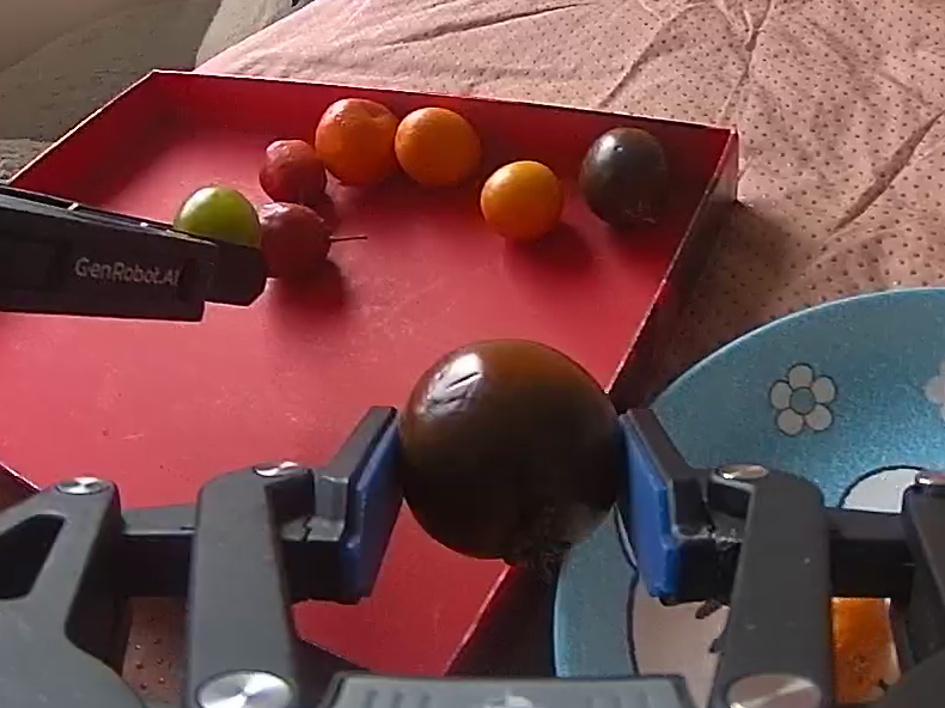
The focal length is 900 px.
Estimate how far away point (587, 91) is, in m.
0.433
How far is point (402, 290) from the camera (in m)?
0.342
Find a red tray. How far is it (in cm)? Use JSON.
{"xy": [151, 408], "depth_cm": 31.1}
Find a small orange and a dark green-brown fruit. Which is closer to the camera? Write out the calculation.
Small orange: at (437, 148), depth ≈ 37.4 cm
Dark green-brown fruit: at (510, 434), depth ≈ 12.4 cm
Depths: 12.4 < 37.4
Answer: dark green-brown fruit
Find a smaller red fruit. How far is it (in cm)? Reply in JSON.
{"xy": [290, 176], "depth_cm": 38.2}
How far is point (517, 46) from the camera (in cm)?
47.9
